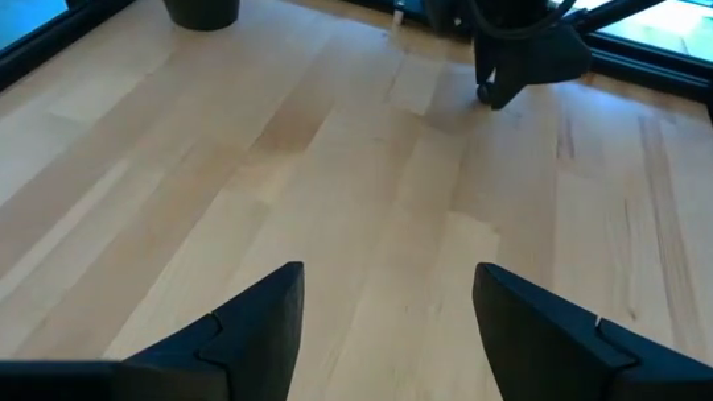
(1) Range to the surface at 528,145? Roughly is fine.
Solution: 18 in.
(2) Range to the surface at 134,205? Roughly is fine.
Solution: 13 in.
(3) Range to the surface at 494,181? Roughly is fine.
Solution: 16 in.
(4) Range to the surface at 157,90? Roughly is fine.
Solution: 17 in.
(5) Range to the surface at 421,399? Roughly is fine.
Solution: 11 in.
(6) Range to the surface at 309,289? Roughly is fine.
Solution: 12 in.
